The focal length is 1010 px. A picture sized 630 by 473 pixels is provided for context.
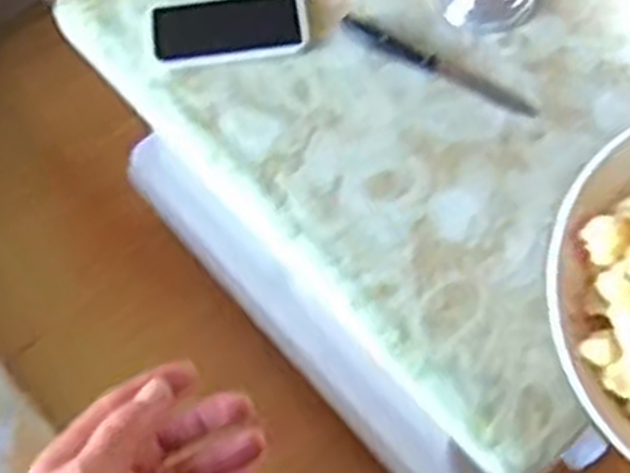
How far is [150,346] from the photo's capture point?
1.485 meters

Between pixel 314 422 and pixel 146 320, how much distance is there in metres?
0.312

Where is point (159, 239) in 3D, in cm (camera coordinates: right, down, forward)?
(-23.5, 0.2, 155.9)

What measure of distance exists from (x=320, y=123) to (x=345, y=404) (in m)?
0.400

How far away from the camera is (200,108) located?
39.61 inches

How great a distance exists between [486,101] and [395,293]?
219 millimetres

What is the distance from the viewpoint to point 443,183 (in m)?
0.954

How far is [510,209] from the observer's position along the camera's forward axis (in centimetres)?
93.3

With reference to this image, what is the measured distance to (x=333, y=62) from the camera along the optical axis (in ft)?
3.304

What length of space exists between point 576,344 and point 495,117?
55.5 centimetres

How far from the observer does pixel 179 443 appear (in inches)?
19.76

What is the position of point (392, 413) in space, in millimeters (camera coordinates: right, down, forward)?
(91, 204, 1204)

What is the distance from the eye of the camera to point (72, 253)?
1.565 m

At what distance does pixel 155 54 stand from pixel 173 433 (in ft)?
1.937

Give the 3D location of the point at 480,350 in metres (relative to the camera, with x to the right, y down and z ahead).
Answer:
(0.145, 0.098, 0.892)

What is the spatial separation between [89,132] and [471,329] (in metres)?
0.897

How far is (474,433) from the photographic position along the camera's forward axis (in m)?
0.875

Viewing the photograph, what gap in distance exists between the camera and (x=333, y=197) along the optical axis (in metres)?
0.960
